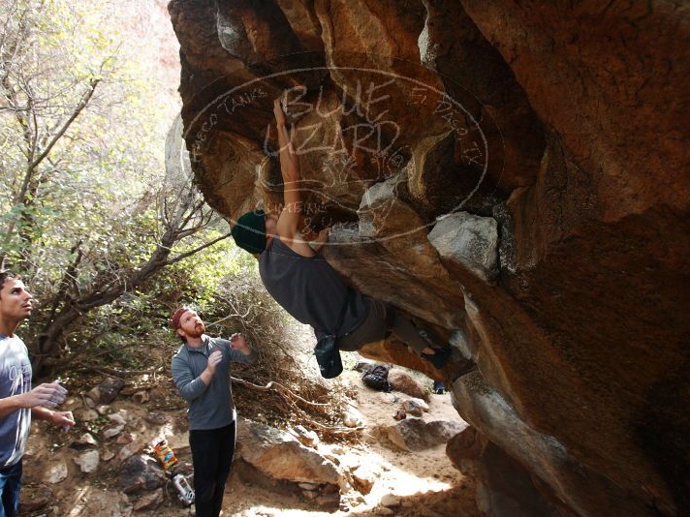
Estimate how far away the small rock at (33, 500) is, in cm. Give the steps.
Opposite edges: (19, 500), (51, 500)
Actual size ≈ 30.4 cm
Size in pixels = 51 − 19 = 32 px
Focal length ≈ 440 px
Depth = focal length × actual size / size in pixels = 440 × 30.4 / 32 = 418.0 cm
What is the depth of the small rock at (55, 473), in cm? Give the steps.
Opposite edges: (44, 473), (68, 473)
Actual size ≈ 24.2 cm
Size in pixels = 68 − 44 = 24 px
Depth = focal length × actual size / size in pixels = 440 × 24.2 / 24 = 443.7 cm
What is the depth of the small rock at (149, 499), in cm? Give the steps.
Opposite edges: (132, 507), (165, 495)
Actual size ≈ 34.3 cm
Size in pixels = √((165 − 132)² + (507 − 495)²) = 35 px
Depth = focal length × actual size / size in pixels = 440 × 34.3 / 35 = 431.2 cm
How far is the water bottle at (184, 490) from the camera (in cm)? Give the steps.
Opposite edges: (175, 474), (191, 505)
Actual size ≈ 35.6 cm
Size in pixels = √((191 − 175)² + (505 − 474)²) = 35 px
Depth = focal length × actual size / size in pixels = 440 × 35.6 / 35 = 447.5 cm
